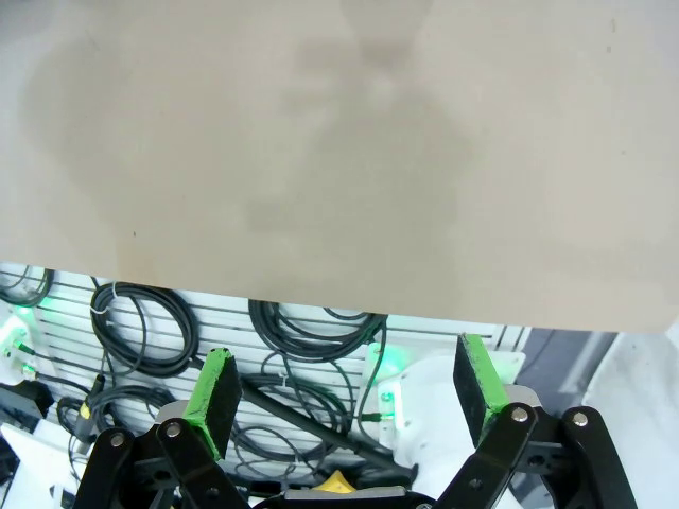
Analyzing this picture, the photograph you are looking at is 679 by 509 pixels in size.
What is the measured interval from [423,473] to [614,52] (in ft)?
1.547

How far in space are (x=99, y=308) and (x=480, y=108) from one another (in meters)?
0.553

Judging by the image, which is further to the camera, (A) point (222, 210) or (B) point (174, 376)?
(B) point (174, 376)

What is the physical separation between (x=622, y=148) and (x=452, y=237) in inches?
6.85

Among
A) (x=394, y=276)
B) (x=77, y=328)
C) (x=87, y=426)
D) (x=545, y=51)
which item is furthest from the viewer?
(x=87, y=426)

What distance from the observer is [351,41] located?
234 mm

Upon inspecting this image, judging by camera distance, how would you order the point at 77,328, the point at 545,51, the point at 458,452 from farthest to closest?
the point at 77,328 → the point at 458,452 → the point at 545,51

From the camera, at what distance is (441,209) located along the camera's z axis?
289 millimetres

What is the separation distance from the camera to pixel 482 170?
0.895 feet

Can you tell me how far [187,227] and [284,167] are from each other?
0.324ft

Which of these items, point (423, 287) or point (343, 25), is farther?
point (423, 287)

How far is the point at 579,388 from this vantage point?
5.131 feet

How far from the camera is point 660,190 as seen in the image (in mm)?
266

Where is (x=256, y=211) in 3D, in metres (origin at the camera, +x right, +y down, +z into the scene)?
(-0.066, -0.042, 0.295)

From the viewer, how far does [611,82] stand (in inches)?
9.02

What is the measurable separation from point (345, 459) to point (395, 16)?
26.80 inches

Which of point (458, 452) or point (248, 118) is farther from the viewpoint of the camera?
point (458, 452)

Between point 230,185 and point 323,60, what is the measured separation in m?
0.116

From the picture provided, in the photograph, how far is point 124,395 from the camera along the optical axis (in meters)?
0.563

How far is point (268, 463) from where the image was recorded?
0.674 m

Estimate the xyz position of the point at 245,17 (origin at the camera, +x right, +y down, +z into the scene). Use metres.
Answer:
(-0.067, -0.174, 0.226)

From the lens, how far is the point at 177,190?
28.7cm

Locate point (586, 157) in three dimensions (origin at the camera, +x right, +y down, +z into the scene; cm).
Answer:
(20.1, -8.8, 26.1)
